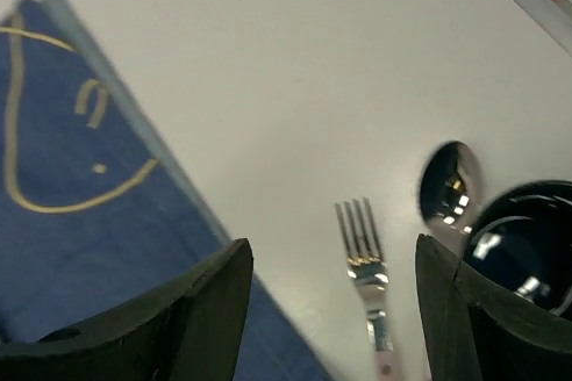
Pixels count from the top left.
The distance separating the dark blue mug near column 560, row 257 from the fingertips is 19.5 cm.
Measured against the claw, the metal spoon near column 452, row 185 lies right.
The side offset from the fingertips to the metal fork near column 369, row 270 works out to 1.9 cm to the right.
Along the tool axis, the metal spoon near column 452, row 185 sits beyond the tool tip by 10.9 cm.
